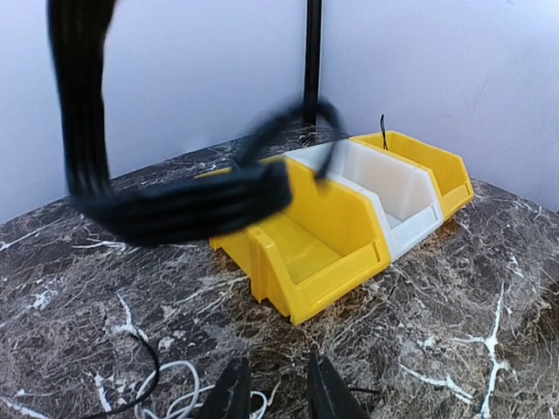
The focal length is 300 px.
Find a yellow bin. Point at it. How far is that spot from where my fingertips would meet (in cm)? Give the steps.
Where the fingertips would meet: at (279, 369), depth ≈ 9.2 cm
Yellow bin: at (306, 257), depth ≈ 31.9 cm
Forward = object depth − fingertip depth = 31.9 − 9.2 = 22.7 cm
Right of the fingertips ≈ 3.4 cm
Down from the fingertips ≈ -0.4 cm
Distance = √(forward² + right² + down²) = √(22.7² + 3.4² + (-0.4)²) = 23.0 cm
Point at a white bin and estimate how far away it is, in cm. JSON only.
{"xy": [398, 188], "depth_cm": 36.5}
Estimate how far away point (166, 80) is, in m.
0.53
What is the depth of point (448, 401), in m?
0.17
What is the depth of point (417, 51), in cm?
57.0
